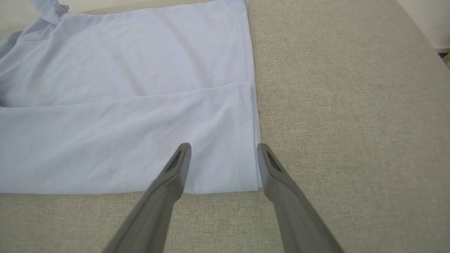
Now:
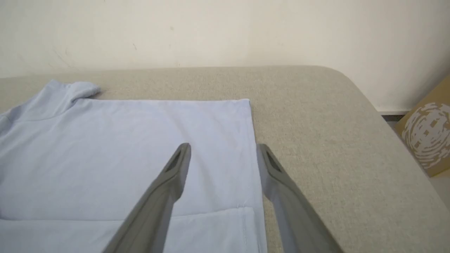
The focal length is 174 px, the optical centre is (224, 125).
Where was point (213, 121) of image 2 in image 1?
[221, 65]
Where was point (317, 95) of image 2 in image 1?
[358, 23]
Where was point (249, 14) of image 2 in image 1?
out of view
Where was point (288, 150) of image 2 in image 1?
[320, 99]
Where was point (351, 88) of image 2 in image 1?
[401, 14]
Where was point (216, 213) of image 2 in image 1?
[231, 180]
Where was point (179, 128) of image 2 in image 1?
[177, 76]
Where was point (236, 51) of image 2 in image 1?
out of view
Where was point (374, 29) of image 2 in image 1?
out of view
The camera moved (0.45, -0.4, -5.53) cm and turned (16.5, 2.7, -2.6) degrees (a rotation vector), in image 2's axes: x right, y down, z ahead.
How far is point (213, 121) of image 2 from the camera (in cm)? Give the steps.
Same point in image 1: (221, 65)
Lens distortion: small
With the camera's turn undone = (221, 65) rotated by (-16.5, -2.7, 2.6) degrees = (215, 117)
Disparity in y = 117 - 121 = -4 px, too small to triangulate
Depth: about 28.4 cm
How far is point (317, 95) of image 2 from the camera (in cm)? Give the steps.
Same point in image 1: (358, 23)
Lens distortion: too large to triangulate
Depth: about 33.5 cm
